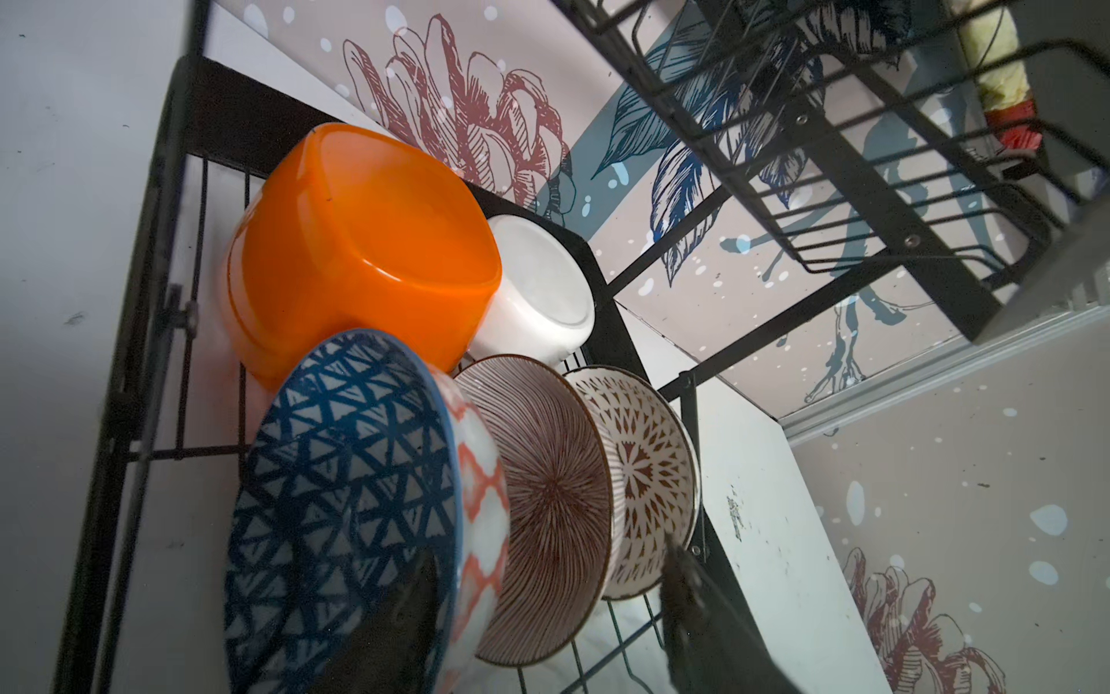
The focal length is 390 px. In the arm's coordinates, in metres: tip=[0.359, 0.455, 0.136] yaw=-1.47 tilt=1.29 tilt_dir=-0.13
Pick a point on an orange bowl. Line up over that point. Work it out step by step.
Orange bowl: at (359, 240)
Where the gripper would land: (358, 634)
Offset right in the picture ≈ -0.066 m
Offset up in the picture ≈ 0.093 m
Picture right, in the arm's axes = (cos(yaw), sin(yaw)) = (cos(-1.47), sin(-1.47)) = (0.101, -0.995)
Picture up, in the arm's axes = (-sin(yaw), cos(yaw)) = (0.995, 0.101)
Move = offset right × picture right + offset up × picture up = -0.066 × (0.101, -0.995) + 0.093 × (0.995, 0.101) = (0.086, 0.075) m
Target = tip + move = (0.359, 0.455) + (0.086, 0.075) = (0.445, 0.530) m
Length of the move = √(0.086² + 0.075²) = 0.114 m
Already lined up (within 0.02 m)? 0.114 ≥ 0.02, so no
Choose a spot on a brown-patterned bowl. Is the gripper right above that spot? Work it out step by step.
Brown-patterned bowl: at (648, 480)
Where the gripper would land: (358, 634)
Offset right in the picture ≈ 0.118 m
Offset up in the picture ≈ 0.071 m
Picture right, in the arm's axes = (cos(yaw), sin(yaw)) = (cos(-1.47), sin(-1.47)) = (0.101, -0.995)
Picture up, in the arm's axes = (-sin(yaw), cos(yaw)) = (0.995, 0.101)
Move = offset right × picture right + offset up × picture up = 0.118 × (0.101, -0.995) + 0.071 × (0.995, 0.101) = (0.083, -0.110) m
Target = tip + move = (0.359, 0.455) + (0.083, -0.110) = (0.442, 0.345) m
Length of the move = √(0.083² + (-0.110)²) = 0.138 m
Lined up (within 0.02 m)? 0.138 ≥ 0.02, so no
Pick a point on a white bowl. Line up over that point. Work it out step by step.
White bowl: at (540, 288)
Where the gripper would land: (358, 634)
Offset right in the picture ≈ 0.035 m
Offset up in the picture ≈ 0.167 m
Picture right, in the arm's axes = (cos(yaw), sin(yaw)) = (cos(-1.47), sin(-1.47)) = (0.101, -0.995)
Picture up, in the arm's axes = (-sin(yaw), cos(yaw)) = (0.995, 0.101)
Move = offset right × picture right + offset up × picture up = 0.035 × (0.101, -0.995) + 0.167 × (0.995, 0.101) = (0.170, -0.018) m
Target = tip + move = (0.359, 0.455) + (0.170, -0.018) = (0.529, 0.437) m
Length of the move = √(0.170² + (-0.018)²) = 0.171 m
Already lined up (within 0.02 m)? 0.171 ≥ 0.02, so no
